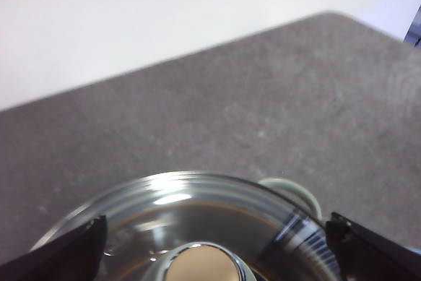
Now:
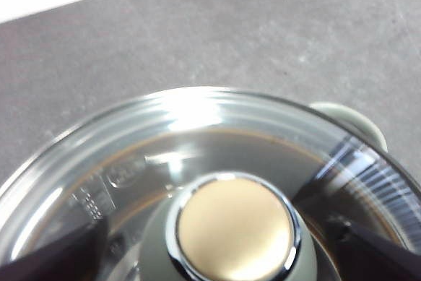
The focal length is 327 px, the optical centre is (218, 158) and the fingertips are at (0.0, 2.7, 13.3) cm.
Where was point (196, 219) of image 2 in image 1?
[176, 277]
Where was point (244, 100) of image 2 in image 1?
[211, 181]
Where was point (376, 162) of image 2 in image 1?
[318, 231]
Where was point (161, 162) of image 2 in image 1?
[147, 233]
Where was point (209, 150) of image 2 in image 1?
[185, 221]
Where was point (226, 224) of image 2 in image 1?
[196, 279]
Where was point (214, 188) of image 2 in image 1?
[188, 254]
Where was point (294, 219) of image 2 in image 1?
[242, 274]
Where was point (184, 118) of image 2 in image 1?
[165, 197]
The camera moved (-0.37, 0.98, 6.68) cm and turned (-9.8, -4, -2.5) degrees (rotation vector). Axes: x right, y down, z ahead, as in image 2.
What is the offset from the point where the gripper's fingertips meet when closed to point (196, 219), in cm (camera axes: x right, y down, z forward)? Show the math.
In image 1: (176, 277)
Lens distortion: small
With the camera's turn undone = (176, 277) rotated by (9.8, 4, 2.5) degrees = (197, 215)
Disparity in y = 215 − 219 = -4 px, too small to triangulate
Depth by eye ≈ 11.3 cm
Right of the camera = (x − centre x) × depth / focal length = (196 − 218) × 11.3 / 327 = -0.8 cm
Down from the camera = (y − centre y) × depth / focal length = (219 − 158) × 11.3 / 327 = 2.1 cm
Offset = (right, down, depth) − fingertips = (-0.8, 2.1, 11.3) − (0.0, 2.7, 13.3) = (-0.8, -0.6, -2.0) cm
Would the fingertips close on that exact spot? maybe
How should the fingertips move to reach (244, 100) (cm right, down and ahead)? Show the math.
In image 1: (211, 181)
Lens distortion: small
With the camera's turn undone = (211, 181) rotated by (9.8, 4, 2.5) degrees = (234, 125)
Disparity in y = 125 − 100 = 25 px
Pixels from centre = 125 − 158 = -33 px
Depth = (focal length × move down − pixels from centre × move ahead) / disparity = (327 × 0.98 − (-33) × 6.68) / 25 = (320.46 − (-220.44)) / 25 = 540.9 / 25 = 21.6 cm
Right of the camera = (x − centre x) × depth / focal length = (244 − 218) × 21.6 / 327 = 1.7 cm
Down from the camera = (y − centre y) × depth / focal length = (100 − 158) × 21.6 / 327 = -3.8 cm
Offset = (right, down, depth) − fingertips = (1.7, -3.8, 21.6) − (0.0, 2.7, 13.3) = (1.7, -6.5, 8.3) cm
Would the fingertips close on that exact spot? no
